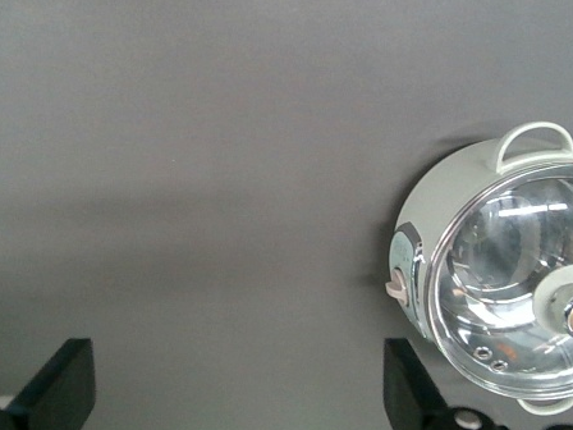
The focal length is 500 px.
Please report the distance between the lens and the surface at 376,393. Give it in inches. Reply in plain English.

The camera's distance to the surface at 376,393 comes out to 26.2 inches.

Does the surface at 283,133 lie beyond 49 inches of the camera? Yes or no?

no

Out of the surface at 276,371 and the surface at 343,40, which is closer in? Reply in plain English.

When the surface at 276,371 and the surface at 343,40 are compared by distance to the camera, the closer is the surface at 343,40.

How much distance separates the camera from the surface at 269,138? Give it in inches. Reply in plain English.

The surface at 269,138 appears at a camera distance of 21.8 inches.

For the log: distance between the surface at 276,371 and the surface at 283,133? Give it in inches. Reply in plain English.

The distance of the surface at 276,371 from the surface at 283,133 is about 12.1 inches.

